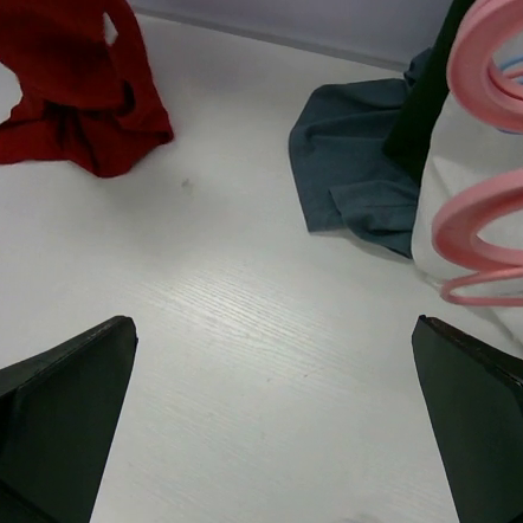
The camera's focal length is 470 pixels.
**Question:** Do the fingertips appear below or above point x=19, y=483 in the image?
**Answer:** above

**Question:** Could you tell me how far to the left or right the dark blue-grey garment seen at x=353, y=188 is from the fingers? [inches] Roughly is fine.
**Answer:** 3 right

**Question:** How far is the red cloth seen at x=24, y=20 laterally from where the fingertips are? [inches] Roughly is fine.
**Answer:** 9 left

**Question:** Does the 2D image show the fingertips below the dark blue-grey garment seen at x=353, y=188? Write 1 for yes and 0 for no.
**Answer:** 1

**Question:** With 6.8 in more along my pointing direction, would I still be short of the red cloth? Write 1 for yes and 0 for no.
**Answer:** 1

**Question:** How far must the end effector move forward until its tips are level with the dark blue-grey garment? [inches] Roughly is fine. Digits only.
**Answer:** 12

